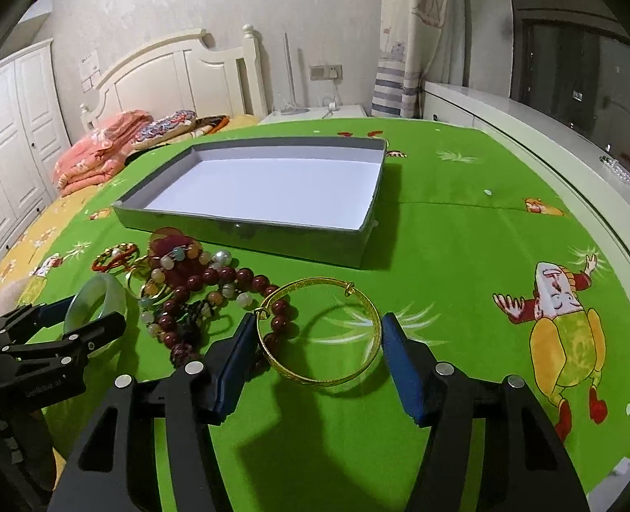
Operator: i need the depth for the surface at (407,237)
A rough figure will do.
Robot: about 19 centimetres
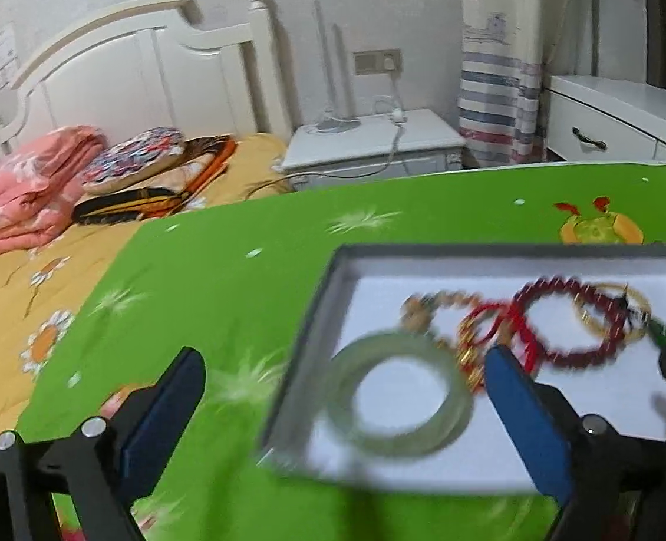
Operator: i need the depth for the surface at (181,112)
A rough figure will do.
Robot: about 123 centimetres
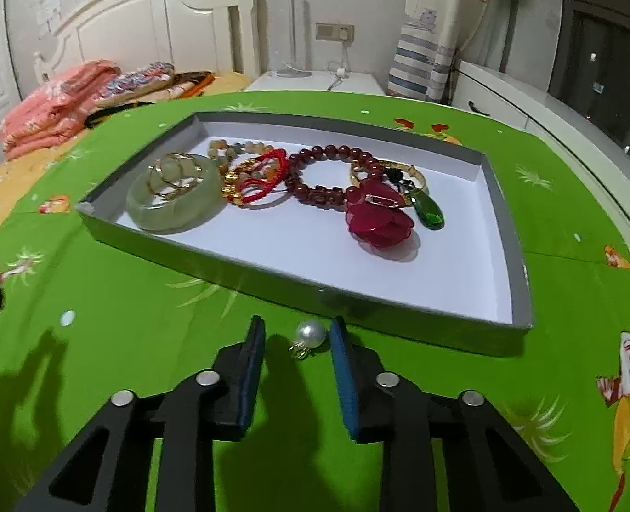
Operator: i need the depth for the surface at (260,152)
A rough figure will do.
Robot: about 24 centimetres
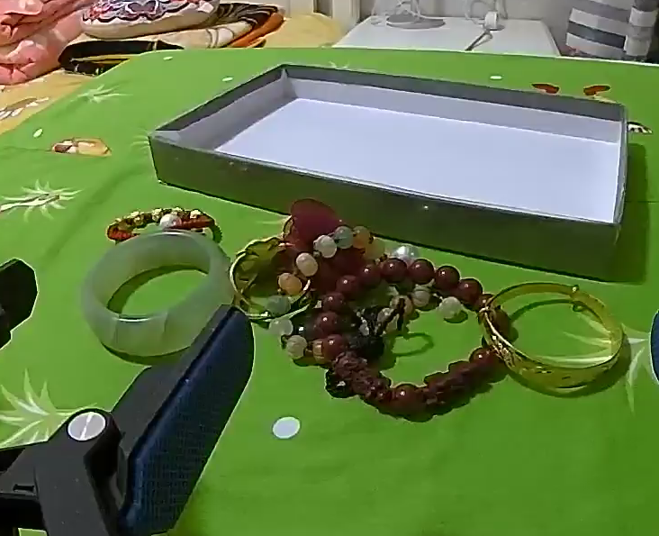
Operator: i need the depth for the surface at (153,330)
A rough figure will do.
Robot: about 24 centimetres
